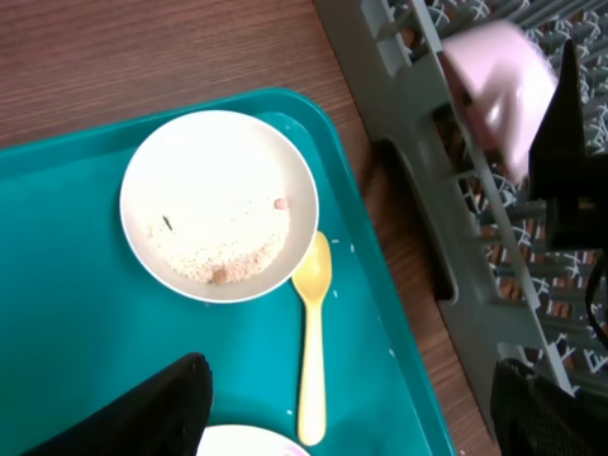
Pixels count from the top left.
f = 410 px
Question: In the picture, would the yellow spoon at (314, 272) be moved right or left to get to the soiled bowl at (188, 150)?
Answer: Left.

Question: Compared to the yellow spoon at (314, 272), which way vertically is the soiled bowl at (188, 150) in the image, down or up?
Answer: Up.

